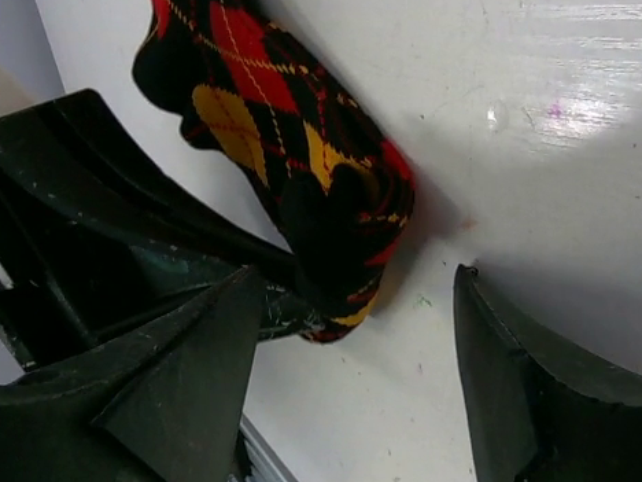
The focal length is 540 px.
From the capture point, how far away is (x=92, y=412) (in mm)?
67

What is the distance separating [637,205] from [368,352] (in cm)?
13.3

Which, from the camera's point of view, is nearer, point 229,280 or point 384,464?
point 229,280

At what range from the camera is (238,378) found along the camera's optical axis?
0.13 meters

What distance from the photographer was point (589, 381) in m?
0.07

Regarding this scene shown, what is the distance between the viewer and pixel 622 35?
0.277 feet

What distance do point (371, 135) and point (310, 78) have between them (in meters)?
0.03

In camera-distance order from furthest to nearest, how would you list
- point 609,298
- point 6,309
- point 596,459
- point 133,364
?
point 6,309
point 609,298
point 133,364
point 596,459

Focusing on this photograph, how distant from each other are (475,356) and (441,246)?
4.4 centimetres

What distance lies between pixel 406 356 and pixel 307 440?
0.16 metres

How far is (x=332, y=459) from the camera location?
29.3 cm

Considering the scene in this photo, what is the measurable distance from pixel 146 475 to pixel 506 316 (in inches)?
2.67

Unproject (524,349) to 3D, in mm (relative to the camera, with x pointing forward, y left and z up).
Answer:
(87, -34, -18)

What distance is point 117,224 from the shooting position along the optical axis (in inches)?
7.01

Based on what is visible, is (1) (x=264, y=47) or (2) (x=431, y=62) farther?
(1) (x=264, y=47)

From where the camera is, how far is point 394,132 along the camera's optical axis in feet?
0.48

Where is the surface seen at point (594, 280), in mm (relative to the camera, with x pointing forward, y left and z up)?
(108, -57, -8)

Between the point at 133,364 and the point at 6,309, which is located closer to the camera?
the point at 133,364

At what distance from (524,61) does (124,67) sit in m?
0.33

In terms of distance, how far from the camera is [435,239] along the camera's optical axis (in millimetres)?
149

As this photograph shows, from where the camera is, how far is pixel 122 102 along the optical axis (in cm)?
40.4

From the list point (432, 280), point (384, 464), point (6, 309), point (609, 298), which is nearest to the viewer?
point (609, 298)

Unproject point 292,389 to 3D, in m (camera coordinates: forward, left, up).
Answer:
(0.308, 0.015, -0.082)
